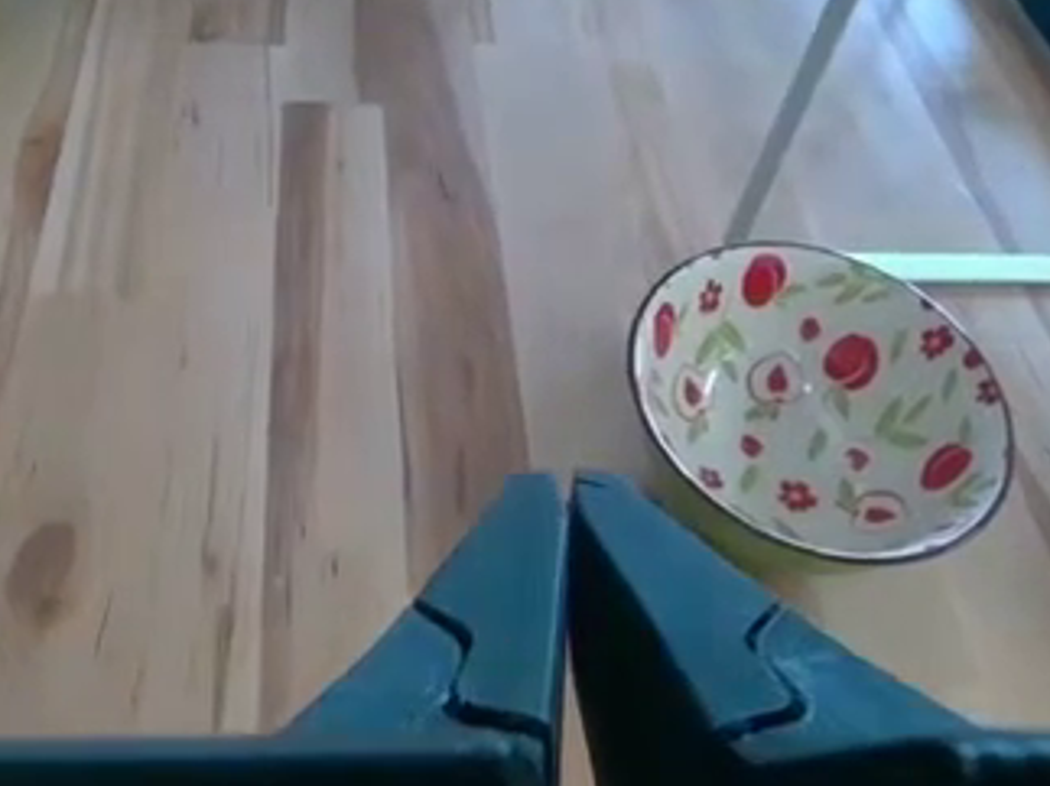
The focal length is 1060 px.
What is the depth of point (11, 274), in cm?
38.4
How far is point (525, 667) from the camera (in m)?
0.066
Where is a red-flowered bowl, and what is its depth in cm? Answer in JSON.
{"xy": [817, 391], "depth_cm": 37.7}
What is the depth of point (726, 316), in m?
0.372
